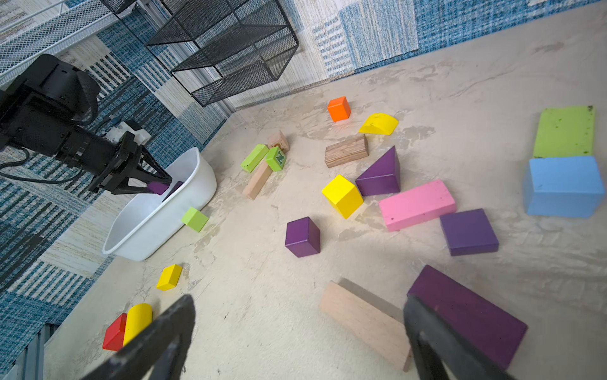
### If the robot picked up the cube at (x=302, y=240), would it need to carry it left or right to reach the block at (x=412, y=207)?
Right.

### in the photo, does the block at (x=412, y=207) have to go down or up to get to the purple bar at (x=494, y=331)?
Down.

### To place the cube at (x=302, y=240) at the purple bar, which direction across the image would it travel, left or right?
Right.

### in the photo, does the purple bar have to go down or up to get to the cube at (x=302, y=240)?
Up.

### With respect to the block at (x=412, y=207), where is the purple bar in depth from the camera: farther or closer?
Closer.

### Is a 80 millimeters forward movement of the gripper going to undershoot the cube at (x=302, y=240) with the fingertips? True or false?
True.

